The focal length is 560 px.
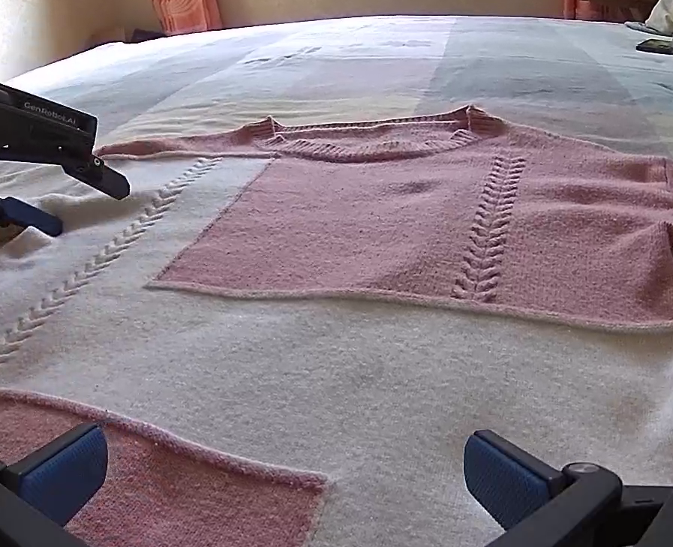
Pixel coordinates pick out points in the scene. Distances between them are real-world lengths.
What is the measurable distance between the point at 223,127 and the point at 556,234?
377 millimetres

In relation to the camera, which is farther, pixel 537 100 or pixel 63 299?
pixel 537 100

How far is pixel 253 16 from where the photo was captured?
2.529m

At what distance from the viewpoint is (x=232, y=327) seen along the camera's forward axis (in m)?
0.259

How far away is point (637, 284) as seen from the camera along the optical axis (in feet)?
0.814

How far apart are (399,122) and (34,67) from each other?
7.664ft

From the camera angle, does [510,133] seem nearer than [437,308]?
No

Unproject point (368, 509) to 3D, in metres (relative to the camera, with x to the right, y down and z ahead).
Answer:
(0.011, 0.076, 0.169)

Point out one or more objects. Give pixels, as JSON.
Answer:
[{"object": "pink-and-cream cable-knit sweater", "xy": [382, 268]}]

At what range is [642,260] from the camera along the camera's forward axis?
25.7cm

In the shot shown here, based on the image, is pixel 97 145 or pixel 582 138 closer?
pixel 582 138

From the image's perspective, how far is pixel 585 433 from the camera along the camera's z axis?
183 mm

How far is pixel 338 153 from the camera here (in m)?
0.446

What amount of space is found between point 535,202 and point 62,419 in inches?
11.51

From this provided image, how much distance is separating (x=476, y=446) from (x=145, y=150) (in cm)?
46.0

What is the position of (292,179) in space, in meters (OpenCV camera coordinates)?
(-0.032, -0.070, 0.413)

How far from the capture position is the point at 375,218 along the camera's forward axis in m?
0.338

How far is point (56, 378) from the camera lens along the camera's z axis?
237mm
